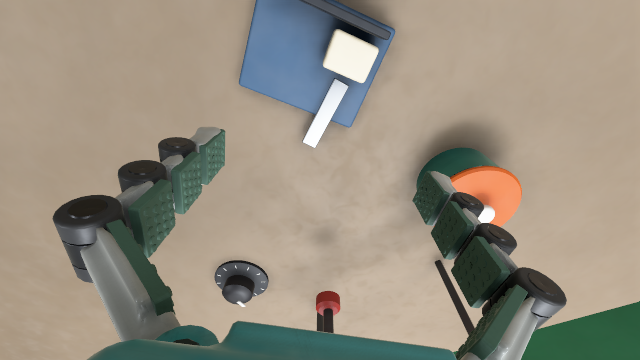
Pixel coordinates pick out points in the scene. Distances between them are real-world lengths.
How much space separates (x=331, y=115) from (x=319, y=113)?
0.60 inches

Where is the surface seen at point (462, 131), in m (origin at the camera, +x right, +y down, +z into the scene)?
(0.192, -0.065, 0.342)

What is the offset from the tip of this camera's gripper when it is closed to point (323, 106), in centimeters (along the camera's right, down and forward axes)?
(0.1, -8.2, 16.2)

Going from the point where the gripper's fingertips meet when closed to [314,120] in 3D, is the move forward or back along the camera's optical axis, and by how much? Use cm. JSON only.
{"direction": "forward", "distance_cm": 17.1}

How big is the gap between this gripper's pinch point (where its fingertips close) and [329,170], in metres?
0.23

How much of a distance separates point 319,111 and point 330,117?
0.02 m

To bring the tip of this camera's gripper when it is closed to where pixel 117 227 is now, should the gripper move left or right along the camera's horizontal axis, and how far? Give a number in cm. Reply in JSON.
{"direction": "left", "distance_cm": 5.9}

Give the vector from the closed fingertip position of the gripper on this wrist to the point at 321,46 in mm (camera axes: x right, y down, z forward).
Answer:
(-2, -141, 134)

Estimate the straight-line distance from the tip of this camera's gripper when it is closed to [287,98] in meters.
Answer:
0.19

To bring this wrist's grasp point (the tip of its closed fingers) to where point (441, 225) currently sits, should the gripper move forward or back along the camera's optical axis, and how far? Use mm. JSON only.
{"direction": "back", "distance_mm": 23}

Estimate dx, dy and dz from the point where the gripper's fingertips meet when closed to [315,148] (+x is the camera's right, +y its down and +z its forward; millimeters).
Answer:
(-10, -37, 208)

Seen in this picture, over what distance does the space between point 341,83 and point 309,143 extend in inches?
3.35

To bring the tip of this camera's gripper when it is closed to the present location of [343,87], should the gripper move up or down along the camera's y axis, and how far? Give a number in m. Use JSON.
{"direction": "up", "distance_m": 0.101}

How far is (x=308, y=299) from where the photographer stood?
1.756 ft

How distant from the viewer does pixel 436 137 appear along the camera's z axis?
1.138ft

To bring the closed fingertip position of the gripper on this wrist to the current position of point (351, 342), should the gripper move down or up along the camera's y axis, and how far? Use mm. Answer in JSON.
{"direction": "down", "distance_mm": 38}

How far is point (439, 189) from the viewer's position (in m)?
0.13

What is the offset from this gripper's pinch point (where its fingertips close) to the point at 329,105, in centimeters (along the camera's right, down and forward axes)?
(0.8, -8.3, 16.1)

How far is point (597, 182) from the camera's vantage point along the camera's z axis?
380 mm

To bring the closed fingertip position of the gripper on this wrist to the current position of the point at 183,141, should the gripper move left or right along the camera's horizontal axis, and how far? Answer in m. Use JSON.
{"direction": "left", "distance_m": 0.065}
